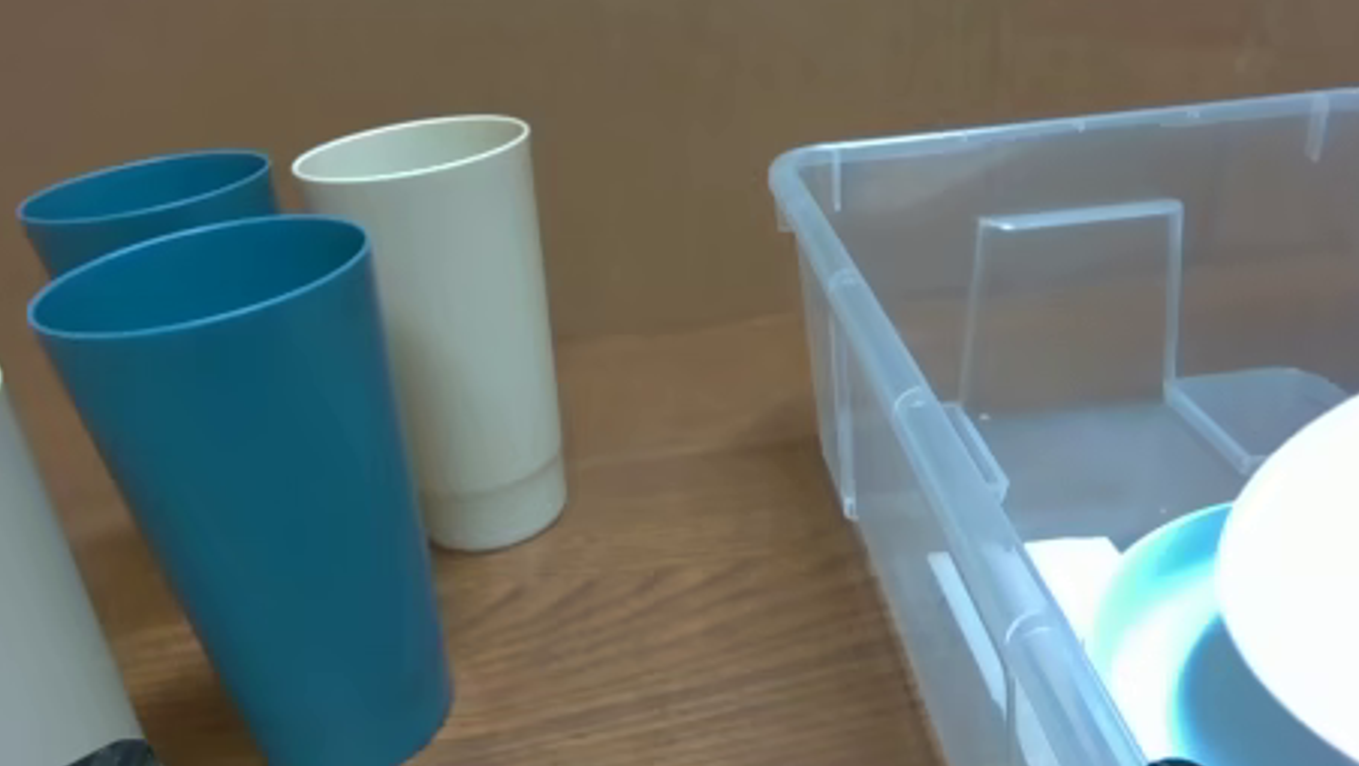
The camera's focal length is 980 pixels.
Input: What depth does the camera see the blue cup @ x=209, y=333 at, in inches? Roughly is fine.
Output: ~9 in
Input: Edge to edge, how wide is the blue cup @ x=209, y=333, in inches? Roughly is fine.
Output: ~3 in
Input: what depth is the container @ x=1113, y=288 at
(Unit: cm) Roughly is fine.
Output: ~45 cm
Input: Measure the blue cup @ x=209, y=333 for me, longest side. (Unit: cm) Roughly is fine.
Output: ~18 cm
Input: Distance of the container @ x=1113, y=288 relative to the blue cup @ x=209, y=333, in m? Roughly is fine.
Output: ~0.39 m
